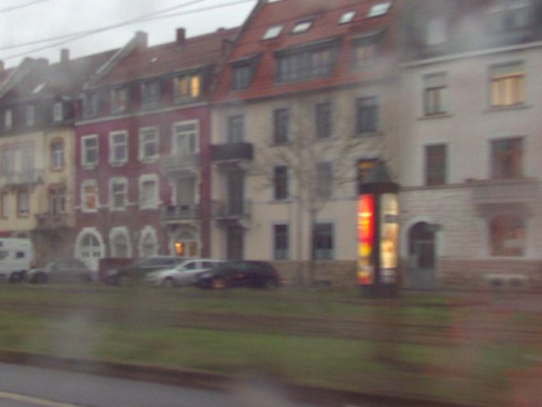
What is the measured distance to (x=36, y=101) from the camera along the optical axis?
61.3m

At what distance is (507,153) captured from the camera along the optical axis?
4568 cm

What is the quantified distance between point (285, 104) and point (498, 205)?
13.3 meters

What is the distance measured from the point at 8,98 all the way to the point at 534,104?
140 feet

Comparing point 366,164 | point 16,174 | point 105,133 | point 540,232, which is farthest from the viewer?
point 16,174

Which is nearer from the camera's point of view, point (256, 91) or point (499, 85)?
point (499, 85)

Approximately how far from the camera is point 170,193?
50.6m

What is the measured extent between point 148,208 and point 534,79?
24.1 meters

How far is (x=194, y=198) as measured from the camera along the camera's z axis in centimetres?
4954

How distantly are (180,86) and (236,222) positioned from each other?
34.0 ft

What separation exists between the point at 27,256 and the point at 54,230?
10.1m

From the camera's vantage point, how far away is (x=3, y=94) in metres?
64.7

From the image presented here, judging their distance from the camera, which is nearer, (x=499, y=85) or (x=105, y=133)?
(x=499, y=85)

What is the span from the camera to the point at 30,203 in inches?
2226

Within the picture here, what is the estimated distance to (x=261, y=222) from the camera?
47032 mm

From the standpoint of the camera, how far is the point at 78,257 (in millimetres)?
54815

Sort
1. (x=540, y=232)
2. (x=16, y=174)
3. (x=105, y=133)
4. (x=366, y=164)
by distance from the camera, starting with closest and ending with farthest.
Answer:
(x=540, y=232) → (x=366, y=164) → (x=105, y=133) → (x=16, y=174)

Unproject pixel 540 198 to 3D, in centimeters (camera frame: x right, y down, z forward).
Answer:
(1214, -15, 3942)

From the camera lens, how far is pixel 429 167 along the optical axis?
4267 cm

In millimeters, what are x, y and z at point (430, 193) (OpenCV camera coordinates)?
(7818, -438, 42053)

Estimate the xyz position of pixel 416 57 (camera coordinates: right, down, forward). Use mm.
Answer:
(1504, -1508, 8961)

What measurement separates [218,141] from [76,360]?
39872mm

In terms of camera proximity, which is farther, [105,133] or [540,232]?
[105,133]
